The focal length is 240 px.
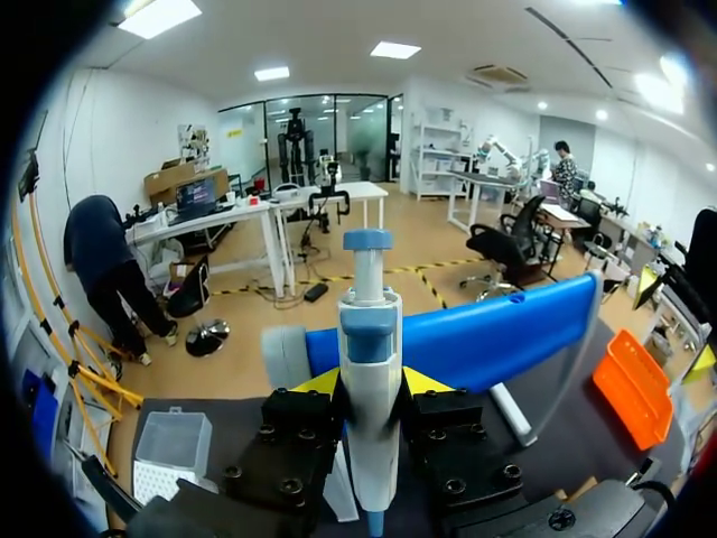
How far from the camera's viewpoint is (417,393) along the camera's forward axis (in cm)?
8.4

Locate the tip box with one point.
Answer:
(169,445)

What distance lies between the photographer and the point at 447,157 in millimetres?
3991

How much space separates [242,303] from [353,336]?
6.382ft

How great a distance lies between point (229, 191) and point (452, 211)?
3.28m

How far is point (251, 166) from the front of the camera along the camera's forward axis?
14.794 ft

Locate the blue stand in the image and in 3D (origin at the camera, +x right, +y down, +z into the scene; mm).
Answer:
(493, 336), at (71, 33, 121)

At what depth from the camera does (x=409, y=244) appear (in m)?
2.59

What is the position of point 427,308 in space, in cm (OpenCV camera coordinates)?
(42.3, 21.0, 170.6)

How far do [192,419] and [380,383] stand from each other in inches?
14.37

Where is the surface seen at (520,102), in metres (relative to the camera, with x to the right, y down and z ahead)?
(3.220, -3.804, 3.225)

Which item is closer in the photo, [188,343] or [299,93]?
[188,343]

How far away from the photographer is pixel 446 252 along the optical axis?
2.46 m

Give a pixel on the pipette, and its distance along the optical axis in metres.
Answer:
(368, 319), 0.080 metres

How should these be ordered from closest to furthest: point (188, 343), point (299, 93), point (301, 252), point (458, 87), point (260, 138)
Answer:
point (188, 343) → point (301, 252) → point (458, 87) → point (299, 93) → point (260, 138)

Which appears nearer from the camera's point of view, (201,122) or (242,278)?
(242,278)

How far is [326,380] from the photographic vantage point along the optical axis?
97mm

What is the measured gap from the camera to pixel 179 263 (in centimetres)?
147.1

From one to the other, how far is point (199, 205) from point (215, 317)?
882mm

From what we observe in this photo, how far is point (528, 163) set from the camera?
2.12 m
